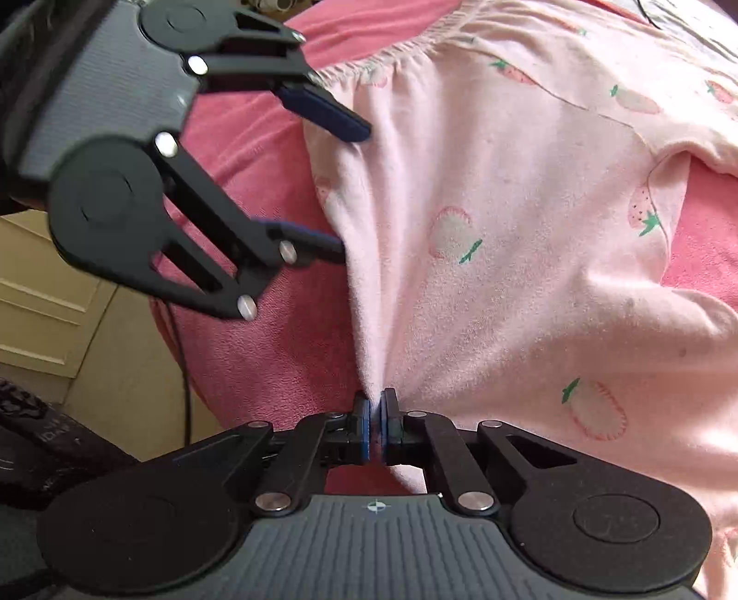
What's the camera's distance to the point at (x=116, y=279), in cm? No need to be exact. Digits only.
8
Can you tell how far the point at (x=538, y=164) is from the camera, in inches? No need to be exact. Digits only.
6
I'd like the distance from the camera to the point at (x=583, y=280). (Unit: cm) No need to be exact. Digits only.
12
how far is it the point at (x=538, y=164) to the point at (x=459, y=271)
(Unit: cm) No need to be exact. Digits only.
7
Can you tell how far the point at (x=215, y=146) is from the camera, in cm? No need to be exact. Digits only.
25
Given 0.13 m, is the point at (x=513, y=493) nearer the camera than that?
Yes.
